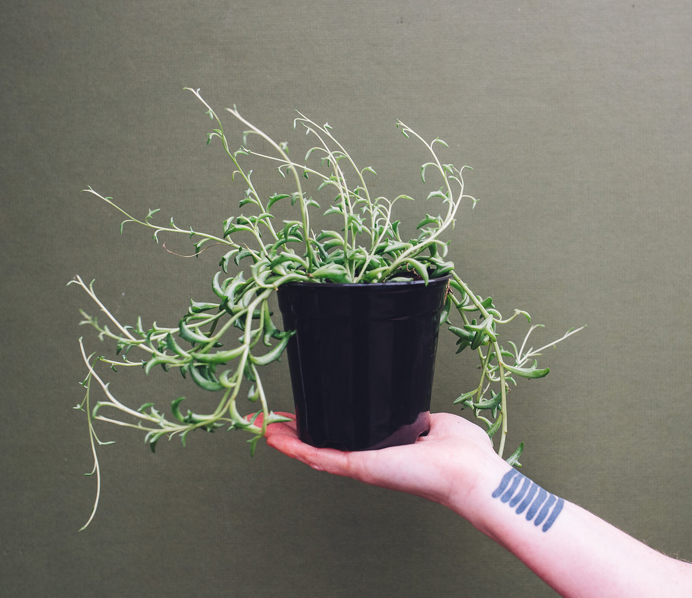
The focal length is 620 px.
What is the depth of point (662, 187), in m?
0.60
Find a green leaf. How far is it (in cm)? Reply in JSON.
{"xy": [529, 370], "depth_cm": 46.1}
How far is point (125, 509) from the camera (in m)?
0.63
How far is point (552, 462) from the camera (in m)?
0.62
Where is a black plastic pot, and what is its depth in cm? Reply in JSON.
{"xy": [363, 359], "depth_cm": 42.9}
